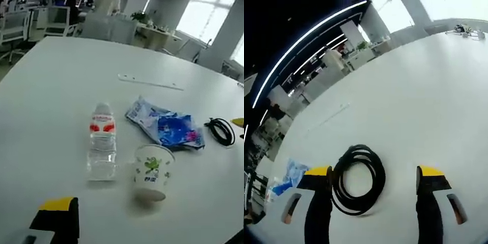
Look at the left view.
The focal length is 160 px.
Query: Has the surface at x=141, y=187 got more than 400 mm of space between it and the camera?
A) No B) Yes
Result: A)
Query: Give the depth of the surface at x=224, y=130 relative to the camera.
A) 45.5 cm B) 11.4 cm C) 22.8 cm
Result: A)
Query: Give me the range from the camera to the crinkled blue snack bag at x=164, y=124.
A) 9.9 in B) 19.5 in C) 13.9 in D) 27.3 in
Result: C)
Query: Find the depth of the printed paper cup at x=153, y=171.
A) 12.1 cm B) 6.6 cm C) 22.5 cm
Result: C)
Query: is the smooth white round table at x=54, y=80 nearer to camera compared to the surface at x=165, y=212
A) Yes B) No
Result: B)
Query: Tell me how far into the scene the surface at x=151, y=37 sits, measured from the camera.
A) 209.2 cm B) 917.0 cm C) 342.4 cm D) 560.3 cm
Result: C)
